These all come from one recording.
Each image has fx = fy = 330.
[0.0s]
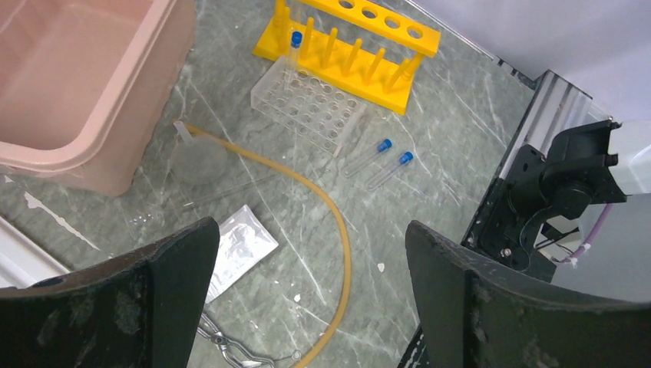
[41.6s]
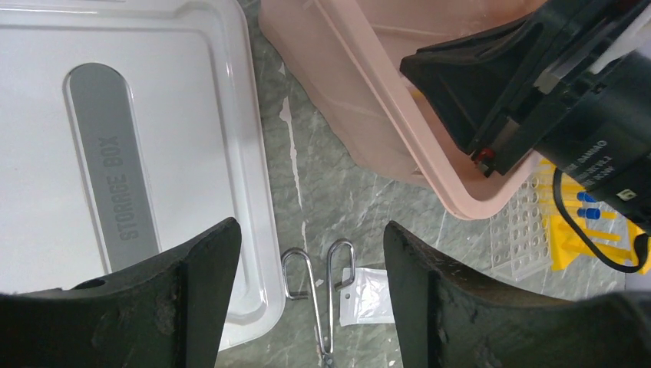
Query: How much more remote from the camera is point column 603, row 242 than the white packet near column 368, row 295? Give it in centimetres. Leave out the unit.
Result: 12.0
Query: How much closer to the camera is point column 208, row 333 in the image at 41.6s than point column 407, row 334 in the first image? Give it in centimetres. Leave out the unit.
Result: 26.8
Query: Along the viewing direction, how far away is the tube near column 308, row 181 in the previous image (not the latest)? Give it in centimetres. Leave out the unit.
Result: 41.4
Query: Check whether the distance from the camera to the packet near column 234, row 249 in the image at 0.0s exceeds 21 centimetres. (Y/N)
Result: Y.
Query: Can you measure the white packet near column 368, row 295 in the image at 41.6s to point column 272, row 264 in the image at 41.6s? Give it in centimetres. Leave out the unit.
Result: 11.5
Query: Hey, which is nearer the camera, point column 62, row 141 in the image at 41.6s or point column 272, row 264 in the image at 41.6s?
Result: point column 62, row 141 in the image at 41.6s
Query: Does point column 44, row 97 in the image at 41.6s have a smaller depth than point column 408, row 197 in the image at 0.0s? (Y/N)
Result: Y.
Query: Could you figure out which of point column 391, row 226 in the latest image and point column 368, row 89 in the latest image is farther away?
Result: point column 368, row 89 in the latest image
